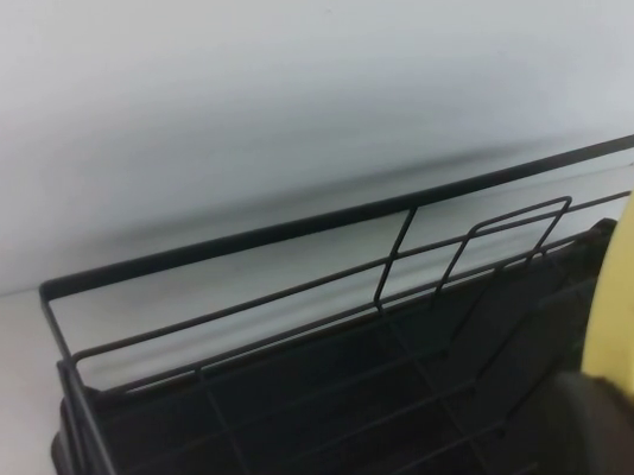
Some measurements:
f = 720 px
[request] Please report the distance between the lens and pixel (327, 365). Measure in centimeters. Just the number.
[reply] 45.5
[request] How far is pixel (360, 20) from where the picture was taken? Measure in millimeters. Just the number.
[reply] 381
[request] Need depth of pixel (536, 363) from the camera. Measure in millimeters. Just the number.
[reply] 487
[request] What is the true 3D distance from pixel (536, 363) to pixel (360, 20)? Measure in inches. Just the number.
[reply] 10.2
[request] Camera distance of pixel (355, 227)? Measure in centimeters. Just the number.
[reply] 54.2
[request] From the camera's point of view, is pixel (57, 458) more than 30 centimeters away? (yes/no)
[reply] Yes.
